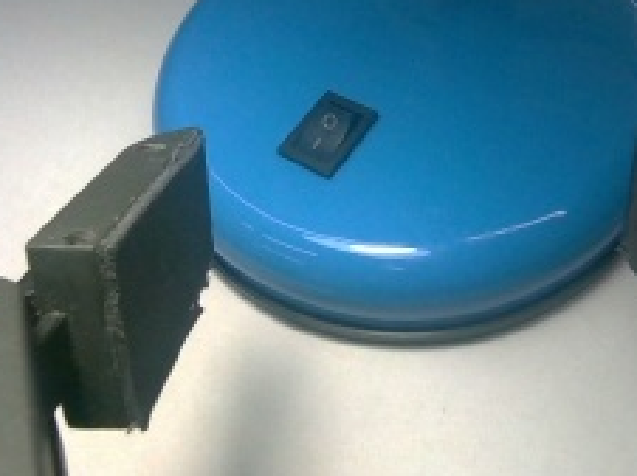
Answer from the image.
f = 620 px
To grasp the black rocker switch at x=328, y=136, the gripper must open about 2.0 centimetres.
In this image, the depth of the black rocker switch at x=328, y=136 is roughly 14.5 centimetres.
